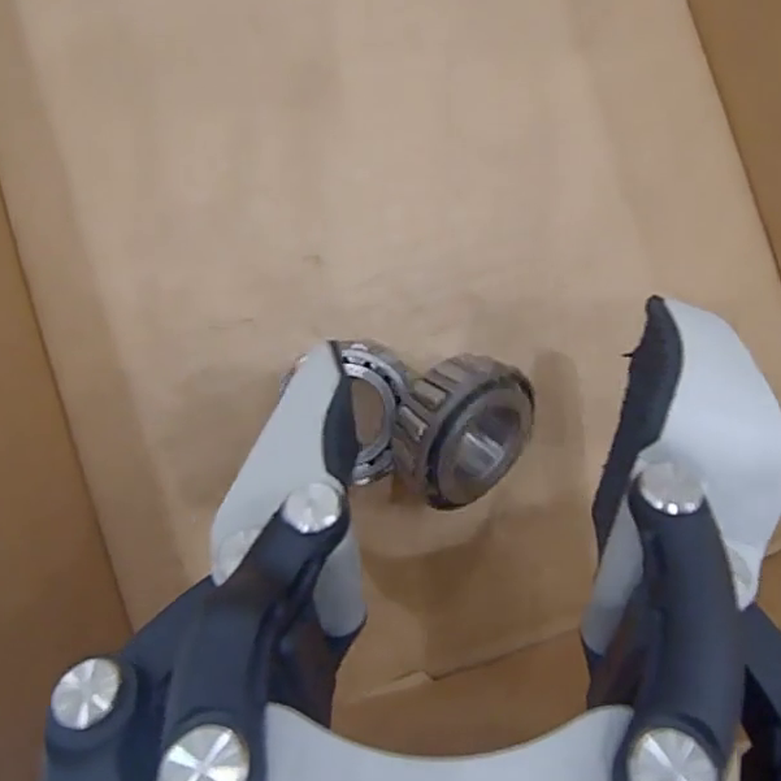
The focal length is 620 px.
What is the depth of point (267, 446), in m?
0.097
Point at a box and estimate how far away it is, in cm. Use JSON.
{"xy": [183, 37], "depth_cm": 16.5}
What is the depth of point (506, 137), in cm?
16.9
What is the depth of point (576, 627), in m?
0.165
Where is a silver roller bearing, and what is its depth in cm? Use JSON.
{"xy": [467, 417], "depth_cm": 13.7}
